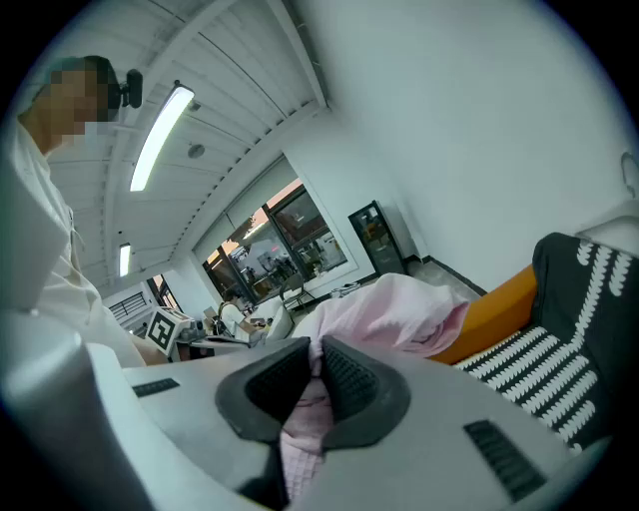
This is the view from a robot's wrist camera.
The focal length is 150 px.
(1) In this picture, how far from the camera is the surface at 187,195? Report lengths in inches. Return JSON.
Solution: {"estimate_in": 71.7}
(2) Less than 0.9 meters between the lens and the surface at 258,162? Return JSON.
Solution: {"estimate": false}
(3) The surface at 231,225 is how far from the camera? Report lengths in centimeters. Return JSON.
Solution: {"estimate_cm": 259.4}
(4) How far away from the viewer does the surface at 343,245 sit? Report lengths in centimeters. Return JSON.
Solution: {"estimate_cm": 211.6}
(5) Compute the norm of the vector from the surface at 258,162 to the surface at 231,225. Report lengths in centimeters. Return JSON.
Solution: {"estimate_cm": 127.4}
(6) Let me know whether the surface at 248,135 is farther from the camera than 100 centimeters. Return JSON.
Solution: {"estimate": true}
